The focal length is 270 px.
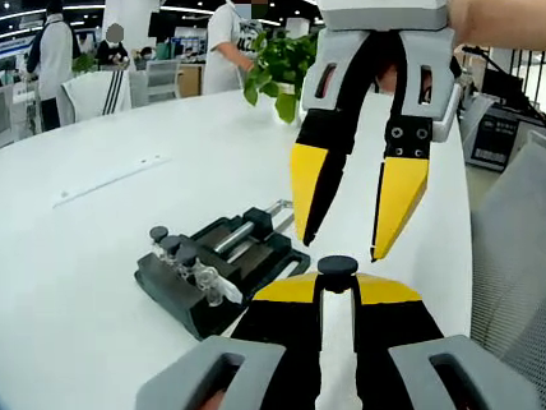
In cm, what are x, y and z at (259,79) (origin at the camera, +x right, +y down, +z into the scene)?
(-4.9, -35.2, 71.1)

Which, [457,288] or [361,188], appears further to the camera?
[361,188]

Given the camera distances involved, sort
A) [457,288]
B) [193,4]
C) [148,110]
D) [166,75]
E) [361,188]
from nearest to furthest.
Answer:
[457,288], [361,188], [148,110], [166,75], [193,4]

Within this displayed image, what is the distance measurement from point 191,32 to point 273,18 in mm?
1797

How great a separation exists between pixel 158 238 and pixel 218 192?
0.211 meters

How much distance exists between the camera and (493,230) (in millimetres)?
284

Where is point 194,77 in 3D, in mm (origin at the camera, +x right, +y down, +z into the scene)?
(-1204, -1750, 3445)

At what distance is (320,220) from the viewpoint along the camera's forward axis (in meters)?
0.136

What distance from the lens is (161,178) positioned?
18.86 inches

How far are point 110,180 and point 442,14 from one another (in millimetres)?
545

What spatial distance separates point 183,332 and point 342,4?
0.277m

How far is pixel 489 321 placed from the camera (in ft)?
0.641

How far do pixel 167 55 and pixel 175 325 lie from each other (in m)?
3.886

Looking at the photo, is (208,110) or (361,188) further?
(208,110)

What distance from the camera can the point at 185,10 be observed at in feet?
14.404

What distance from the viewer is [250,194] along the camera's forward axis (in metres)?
0.435

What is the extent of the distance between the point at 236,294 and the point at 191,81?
3.871 m

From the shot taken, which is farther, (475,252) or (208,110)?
(208,110)

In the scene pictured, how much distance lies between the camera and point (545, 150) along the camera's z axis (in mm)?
225

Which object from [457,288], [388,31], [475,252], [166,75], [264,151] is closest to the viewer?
[388,31]

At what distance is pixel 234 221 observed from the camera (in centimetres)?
32.7

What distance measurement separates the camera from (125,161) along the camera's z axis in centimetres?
52.2

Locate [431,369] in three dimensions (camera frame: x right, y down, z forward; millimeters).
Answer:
(33, 41, 46)
